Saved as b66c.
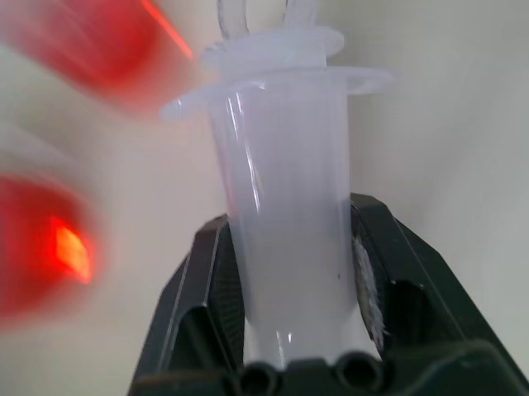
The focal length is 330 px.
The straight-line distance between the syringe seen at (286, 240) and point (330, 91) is 3.5cm.
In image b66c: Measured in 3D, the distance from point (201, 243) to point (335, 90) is 4.7cm.
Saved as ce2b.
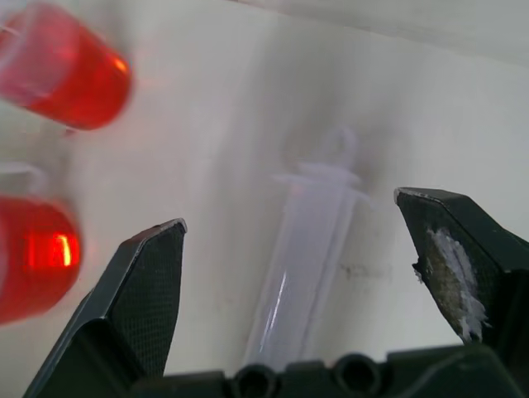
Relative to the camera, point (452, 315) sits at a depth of 7.5cm.
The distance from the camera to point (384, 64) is 17.6cm.
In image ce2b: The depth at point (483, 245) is 6.3cm.
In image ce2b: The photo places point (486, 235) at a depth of 6.5cm.
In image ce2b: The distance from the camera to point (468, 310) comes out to 6.9cm.
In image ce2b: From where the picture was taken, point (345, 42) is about 18.2cm away.
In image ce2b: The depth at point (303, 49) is 18.6cm.
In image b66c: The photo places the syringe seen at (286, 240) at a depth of 7.7cm.
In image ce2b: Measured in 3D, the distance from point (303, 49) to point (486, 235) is 15.4cm.
